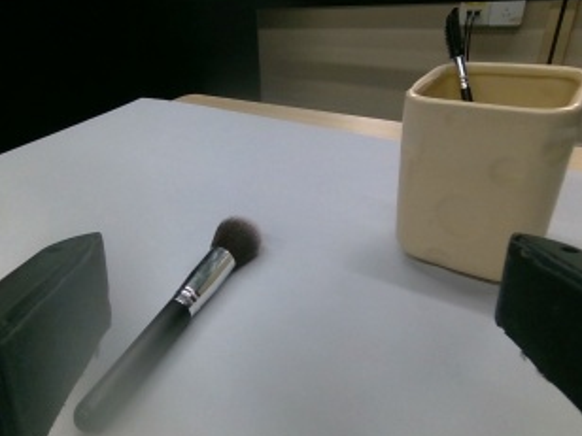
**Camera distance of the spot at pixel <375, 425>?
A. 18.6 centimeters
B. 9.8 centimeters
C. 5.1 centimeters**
A

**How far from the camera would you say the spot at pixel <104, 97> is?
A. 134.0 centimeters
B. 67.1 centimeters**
A

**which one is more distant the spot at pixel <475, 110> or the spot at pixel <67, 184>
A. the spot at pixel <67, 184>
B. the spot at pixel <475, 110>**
A

